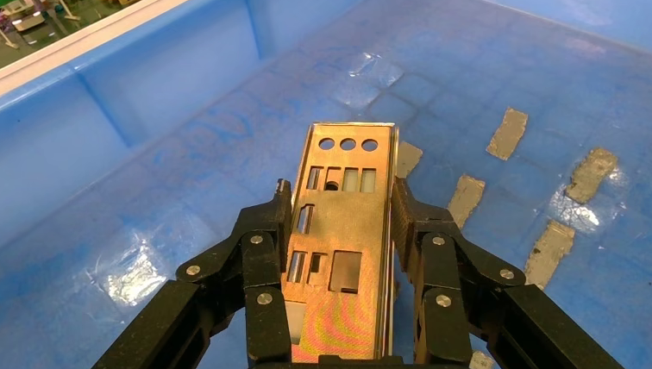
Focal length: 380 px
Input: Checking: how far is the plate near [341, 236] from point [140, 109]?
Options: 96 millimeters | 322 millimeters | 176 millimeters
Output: 176 millimeters
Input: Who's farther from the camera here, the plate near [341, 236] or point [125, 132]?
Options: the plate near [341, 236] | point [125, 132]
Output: point [125, 132]
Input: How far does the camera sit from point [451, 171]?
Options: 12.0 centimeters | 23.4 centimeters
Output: 23.4 centimeters
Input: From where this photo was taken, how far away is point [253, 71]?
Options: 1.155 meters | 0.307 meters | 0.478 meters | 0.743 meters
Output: 0.307 meters
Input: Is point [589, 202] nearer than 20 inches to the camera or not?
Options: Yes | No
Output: Yes
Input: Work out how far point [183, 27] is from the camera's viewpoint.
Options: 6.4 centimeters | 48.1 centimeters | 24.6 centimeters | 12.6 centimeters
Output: 24.6 centimeters
